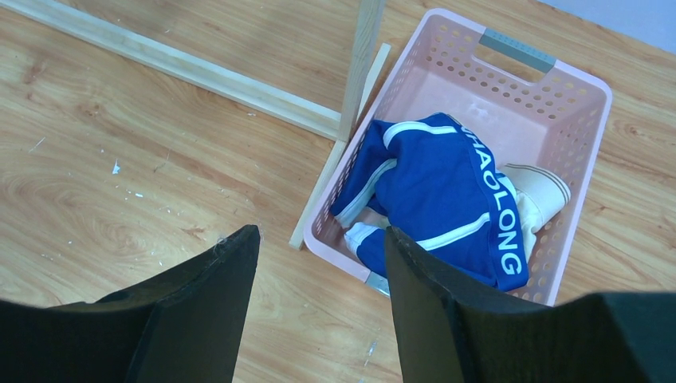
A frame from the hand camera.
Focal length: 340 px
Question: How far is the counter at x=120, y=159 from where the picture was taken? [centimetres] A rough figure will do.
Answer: 38

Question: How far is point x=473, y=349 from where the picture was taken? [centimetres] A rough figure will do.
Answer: 6

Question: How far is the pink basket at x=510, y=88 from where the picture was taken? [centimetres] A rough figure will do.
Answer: 40

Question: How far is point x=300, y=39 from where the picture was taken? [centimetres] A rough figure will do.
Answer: 44

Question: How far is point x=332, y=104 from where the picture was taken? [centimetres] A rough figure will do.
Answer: 41

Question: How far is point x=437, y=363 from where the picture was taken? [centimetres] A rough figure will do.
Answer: 7

